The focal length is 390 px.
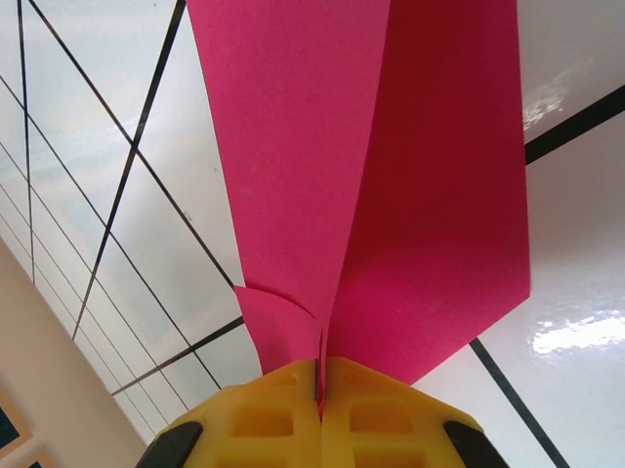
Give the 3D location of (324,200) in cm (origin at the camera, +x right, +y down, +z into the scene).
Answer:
(0.4, -1.1, 11.6)

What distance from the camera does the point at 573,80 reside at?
71 mm

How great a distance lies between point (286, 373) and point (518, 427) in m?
0.081

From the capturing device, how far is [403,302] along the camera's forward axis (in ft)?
0.366

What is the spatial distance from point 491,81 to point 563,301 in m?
0.054

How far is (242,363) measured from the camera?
0.220m

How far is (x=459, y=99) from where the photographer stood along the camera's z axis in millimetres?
81

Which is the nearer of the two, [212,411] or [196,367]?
[212,411]

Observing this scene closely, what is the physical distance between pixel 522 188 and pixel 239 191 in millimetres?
97

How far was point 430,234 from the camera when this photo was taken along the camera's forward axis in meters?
0.098

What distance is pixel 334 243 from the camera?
120mm

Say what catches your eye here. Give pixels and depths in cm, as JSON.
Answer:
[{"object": "paper", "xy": [391, 176], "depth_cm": 9.6}]

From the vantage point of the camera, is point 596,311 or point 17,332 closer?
point 596,311

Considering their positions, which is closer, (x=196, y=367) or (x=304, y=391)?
(x=304, y=391)

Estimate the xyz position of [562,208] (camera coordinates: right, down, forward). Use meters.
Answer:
(0.054, -0.006, 0.082)

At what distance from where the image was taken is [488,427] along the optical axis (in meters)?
0.123

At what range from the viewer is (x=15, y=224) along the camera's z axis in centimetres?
46.1

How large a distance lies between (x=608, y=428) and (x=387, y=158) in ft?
0.291
